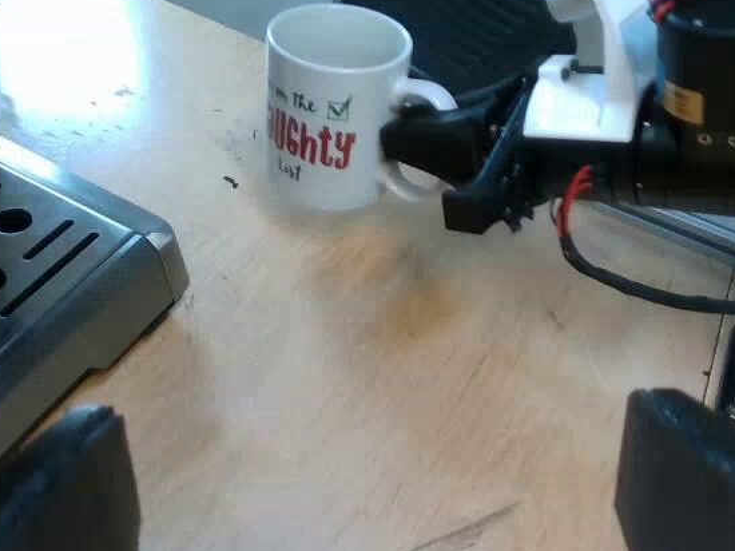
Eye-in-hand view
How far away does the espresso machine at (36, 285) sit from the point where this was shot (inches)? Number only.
15.2
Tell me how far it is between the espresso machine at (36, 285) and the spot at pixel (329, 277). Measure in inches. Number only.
6.9
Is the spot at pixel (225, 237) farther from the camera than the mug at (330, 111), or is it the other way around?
spot at pixel (225, 237)
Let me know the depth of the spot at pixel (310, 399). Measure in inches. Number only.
17.1
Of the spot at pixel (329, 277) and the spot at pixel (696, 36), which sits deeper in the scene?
spot at pixel (329, 277)
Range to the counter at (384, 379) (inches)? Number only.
17.8
